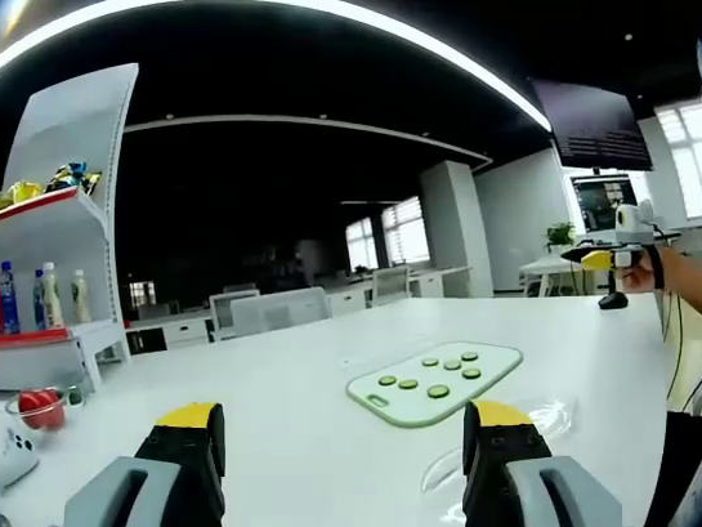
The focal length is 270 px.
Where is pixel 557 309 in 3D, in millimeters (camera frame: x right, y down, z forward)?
(584, 124, 600)

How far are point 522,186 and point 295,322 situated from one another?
15.994 ft

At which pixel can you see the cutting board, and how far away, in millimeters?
(434, 382), 382 millimeters

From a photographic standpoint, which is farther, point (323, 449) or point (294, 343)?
point (294, 343)

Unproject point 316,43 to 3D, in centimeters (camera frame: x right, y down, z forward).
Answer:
(-29.3, -201.1, 186.8)

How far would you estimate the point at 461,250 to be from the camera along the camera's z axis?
4324mm

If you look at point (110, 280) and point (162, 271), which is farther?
point (162, 271)

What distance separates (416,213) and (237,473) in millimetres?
5452

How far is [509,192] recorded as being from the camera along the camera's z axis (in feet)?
14.627

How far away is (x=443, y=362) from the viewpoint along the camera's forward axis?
450 mm

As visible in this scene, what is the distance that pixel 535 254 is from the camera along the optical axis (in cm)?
408.9

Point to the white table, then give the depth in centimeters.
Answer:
(308, 384), 46.4 centimeters

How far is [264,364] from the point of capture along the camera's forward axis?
62.7 cm

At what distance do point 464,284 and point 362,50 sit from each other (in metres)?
3.659

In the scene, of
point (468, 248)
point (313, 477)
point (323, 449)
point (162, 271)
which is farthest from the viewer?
point (468, 248)

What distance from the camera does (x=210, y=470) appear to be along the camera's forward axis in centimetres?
5.7

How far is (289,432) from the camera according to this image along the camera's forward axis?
0.299 m

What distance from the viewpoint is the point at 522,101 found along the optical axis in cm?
222.2

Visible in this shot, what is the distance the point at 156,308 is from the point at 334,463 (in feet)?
11.740
